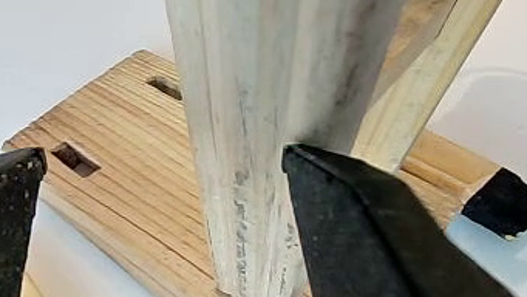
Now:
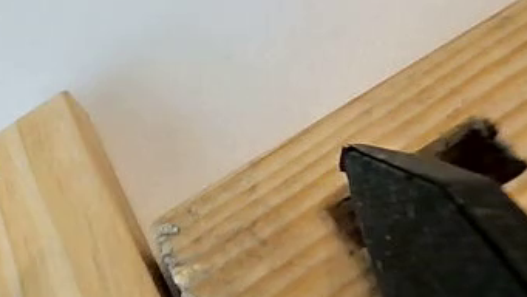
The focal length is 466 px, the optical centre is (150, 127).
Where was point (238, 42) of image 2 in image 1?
hidden
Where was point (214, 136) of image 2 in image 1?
out of view
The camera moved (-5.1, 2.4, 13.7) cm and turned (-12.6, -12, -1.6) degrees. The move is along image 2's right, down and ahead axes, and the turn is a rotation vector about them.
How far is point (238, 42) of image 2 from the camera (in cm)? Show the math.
Same point in image 1: hidden, so can't triangulate
Estimated depth: about 16.6 cm
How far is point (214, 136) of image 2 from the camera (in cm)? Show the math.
Same point in image 1: out of view, so can't triangulate
Estimated depth: about 14.9 cm
